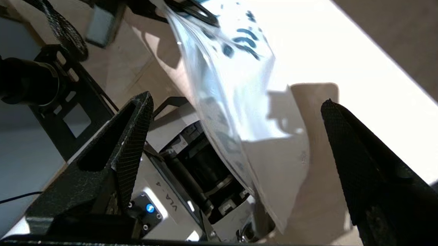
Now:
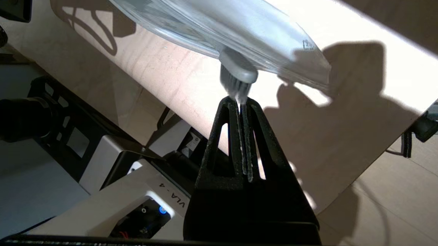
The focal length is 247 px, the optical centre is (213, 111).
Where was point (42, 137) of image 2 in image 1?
[41, 106]
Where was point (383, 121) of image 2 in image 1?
hidden
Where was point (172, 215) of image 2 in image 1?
[164, 216]
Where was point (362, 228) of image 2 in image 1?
out of view
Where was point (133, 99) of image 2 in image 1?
[125, 87]
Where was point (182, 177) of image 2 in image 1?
[176, 179]
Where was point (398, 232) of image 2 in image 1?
out of view
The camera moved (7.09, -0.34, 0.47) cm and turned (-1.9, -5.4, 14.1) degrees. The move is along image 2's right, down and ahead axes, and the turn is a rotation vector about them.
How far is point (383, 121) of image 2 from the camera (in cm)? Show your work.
Match in image 1: hidden, so can't triangulate
Estimated depth ≈ 22.3 cm
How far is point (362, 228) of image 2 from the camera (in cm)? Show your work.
Match in image 1: out of view, so can't triangulate
Estimated depth ≈ 96.4 cm
